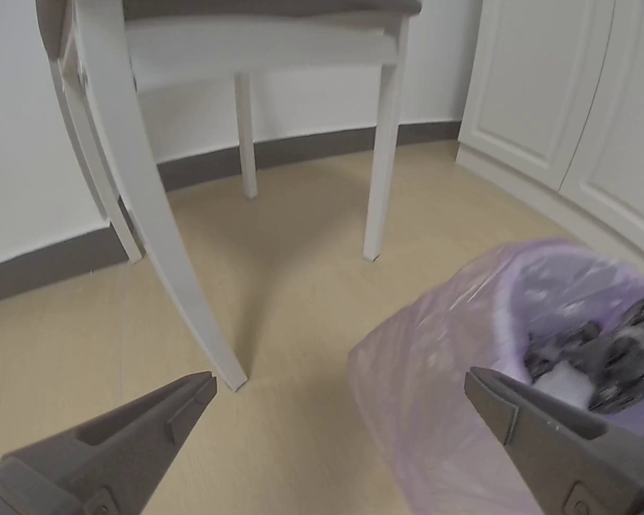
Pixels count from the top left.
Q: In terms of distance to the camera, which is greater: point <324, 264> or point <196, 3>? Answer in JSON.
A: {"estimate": "point <324, 264>"}
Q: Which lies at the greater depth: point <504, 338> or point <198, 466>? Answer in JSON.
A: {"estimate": "point <198, 466>"}
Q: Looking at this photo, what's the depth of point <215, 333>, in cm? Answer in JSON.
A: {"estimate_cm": 26.1}
